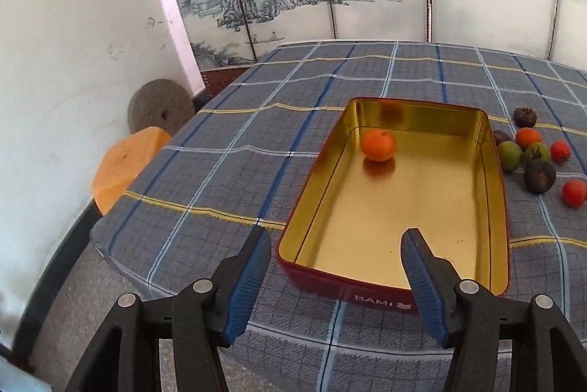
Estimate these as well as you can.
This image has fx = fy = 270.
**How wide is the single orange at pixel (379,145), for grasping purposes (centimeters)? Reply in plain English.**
Measured across, the single orange at pixel (379,145) comes to 4.2 centimeters.

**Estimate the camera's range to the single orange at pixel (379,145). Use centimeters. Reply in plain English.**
The single orange at pixel (379,145) appears at a camera distance of 30.4 centimeters.

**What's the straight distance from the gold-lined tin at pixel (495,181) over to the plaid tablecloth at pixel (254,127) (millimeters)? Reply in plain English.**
From the gold-lined tin at pixel (495,181) to the plaid tablecloth at pixel (254,127) it is 341 millimeters.

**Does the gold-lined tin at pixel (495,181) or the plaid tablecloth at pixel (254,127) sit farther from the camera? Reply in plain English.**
Of the pair the gold-lined tin at pixel (495,181) and the plaid tablecloth at pixel (254,127), the one farther out is the plaid tablecloth.

